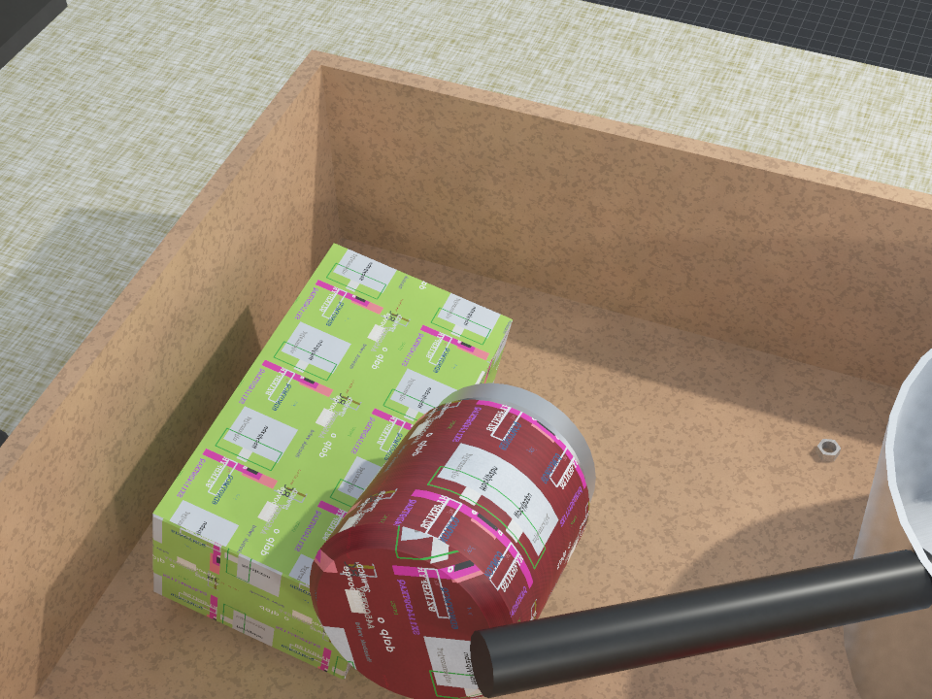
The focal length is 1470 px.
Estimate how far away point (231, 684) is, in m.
0.625
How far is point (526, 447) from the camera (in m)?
0.550
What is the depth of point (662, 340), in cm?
75.4
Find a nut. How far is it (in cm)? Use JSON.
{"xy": [828, 445], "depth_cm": 70.2}
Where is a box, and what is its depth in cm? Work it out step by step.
Pixel: (312, 444)
Endpoints: (232, 627), (409, 276)
Apparent size = √((409 − 232)² + (627 − 276)²) = 393 px
True size ≈ 17.9 cm
Distance = focal length × true size ÷ apparent size = 1470 × 17.9 ÷ 393 = 67.0 cm
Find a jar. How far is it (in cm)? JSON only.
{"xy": [454, 539], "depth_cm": 50.2}
